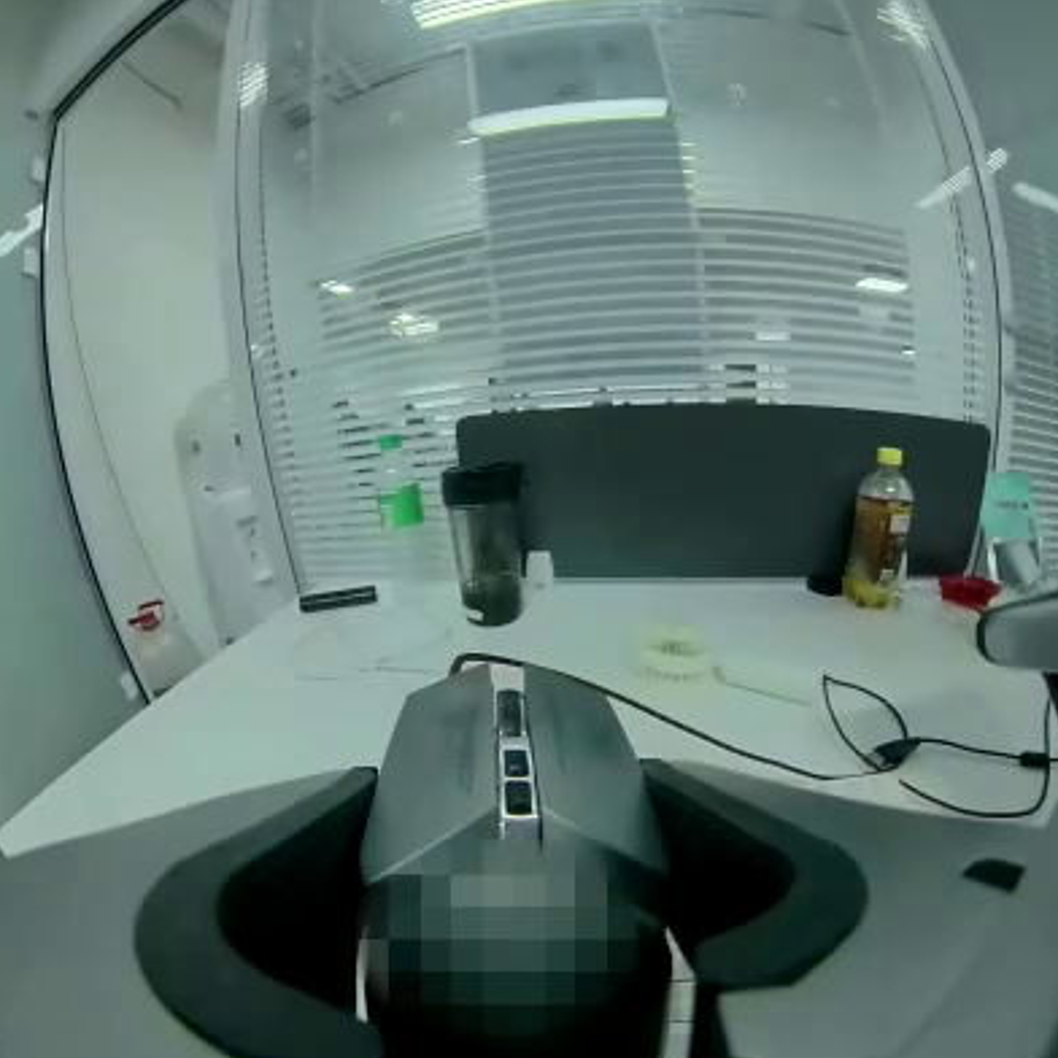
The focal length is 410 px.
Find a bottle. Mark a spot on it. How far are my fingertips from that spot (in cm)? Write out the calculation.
Where the fingertips would meet: pixel (535, 759), depth ≈ 11.0 cm
Bottle: pixel (398, 492), depth ≈ 51.9 cm
Ahead = object depth - fingertip depth = 51.9 - 11.0 = 40.9 cm
Right of the fingertips ≈ -15.2 cm
Down from the fingertips ≈ -15.9 cm
Total distance = √(ahead² + right² + down²) = √(40.9² + (-15.2)² + (-15.9)²) = 46.4 cm
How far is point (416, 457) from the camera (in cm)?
62.3
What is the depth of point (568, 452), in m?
0.52
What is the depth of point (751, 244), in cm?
42.9
